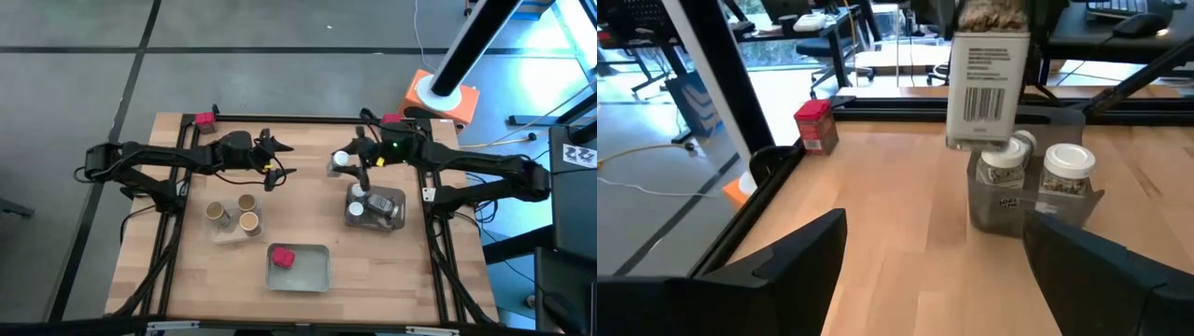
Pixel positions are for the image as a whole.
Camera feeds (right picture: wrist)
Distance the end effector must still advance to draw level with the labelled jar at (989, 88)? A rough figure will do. about 96 mm
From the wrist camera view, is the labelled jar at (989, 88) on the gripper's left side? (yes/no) no
